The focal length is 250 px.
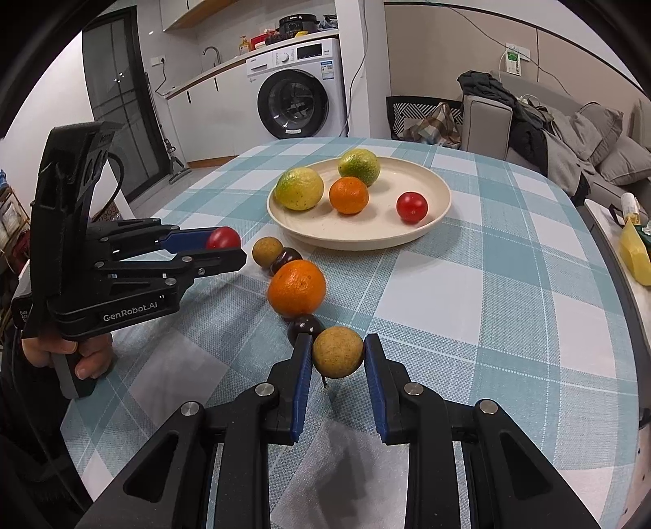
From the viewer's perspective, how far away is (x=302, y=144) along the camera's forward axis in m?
0.485

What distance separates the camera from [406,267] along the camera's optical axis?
0.656ft

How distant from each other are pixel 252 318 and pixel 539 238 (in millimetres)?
302

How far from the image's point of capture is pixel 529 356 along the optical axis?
130mm

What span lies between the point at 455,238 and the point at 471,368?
13.3cm

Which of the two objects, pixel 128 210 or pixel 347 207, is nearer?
pixel 347 207

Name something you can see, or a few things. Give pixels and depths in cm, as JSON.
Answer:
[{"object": "small tan round fruit", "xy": [338, 356], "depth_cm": 10.6}]

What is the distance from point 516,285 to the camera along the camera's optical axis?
0.173m

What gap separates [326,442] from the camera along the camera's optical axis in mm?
116

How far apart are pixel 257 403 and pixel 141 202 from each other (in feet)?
8.256

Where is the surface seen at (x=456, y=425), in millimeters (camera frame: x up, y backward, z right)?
(-44, -62, 37)

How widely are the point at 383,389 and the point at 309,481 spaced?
78 millimetres

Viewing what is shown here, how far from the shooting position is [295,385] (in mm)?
82

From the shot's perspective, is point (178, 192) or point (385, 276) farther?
point (178, 192)

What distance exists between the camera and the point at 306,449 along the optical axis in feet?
0.374

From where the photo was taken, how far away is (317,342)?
0.113 m

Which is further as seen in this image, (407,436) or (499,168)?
(499,168)

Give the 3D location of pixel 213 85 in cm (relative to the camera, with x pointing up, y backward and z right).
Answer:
(143.9, -122.4, -90.6)
